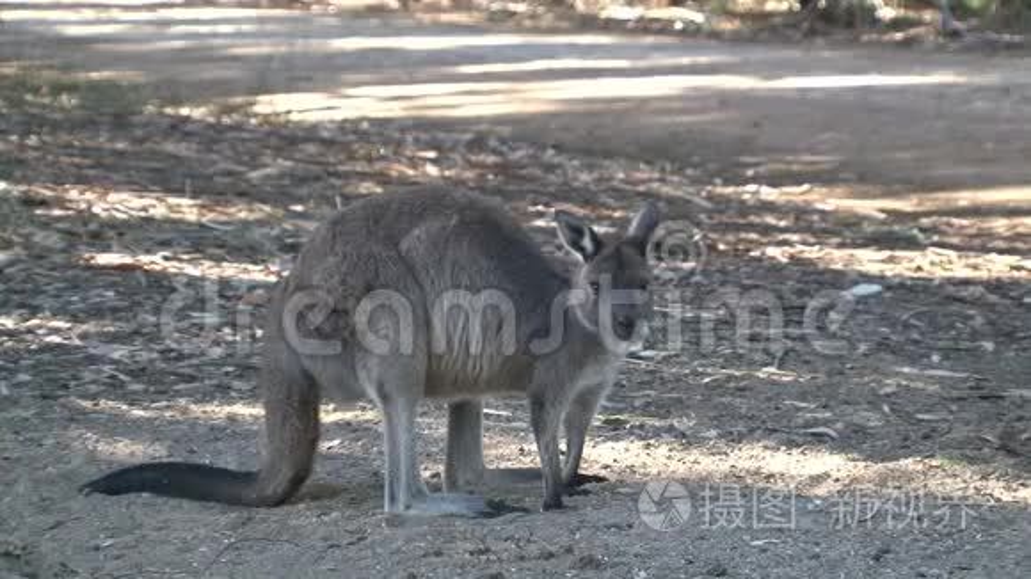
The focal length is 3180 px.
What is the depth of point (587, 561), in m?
9.30
